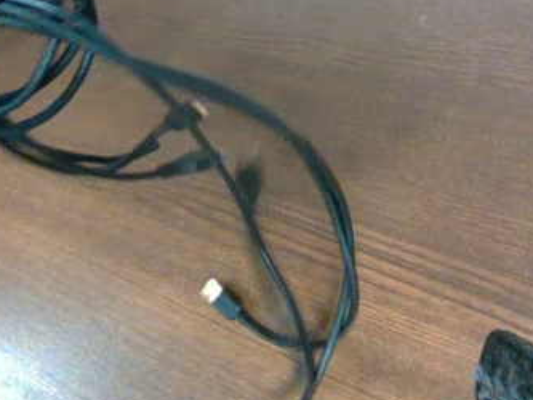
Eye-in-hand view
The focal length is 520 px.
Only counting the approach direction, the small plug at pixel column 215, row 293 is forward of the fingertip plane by 24.8 centimeters.
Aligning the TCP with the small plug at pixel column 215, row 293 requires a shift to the left.
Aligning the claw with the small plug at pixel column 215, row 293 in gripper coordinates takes 1.4 centimeters to the left and 17.7 centimeters down.
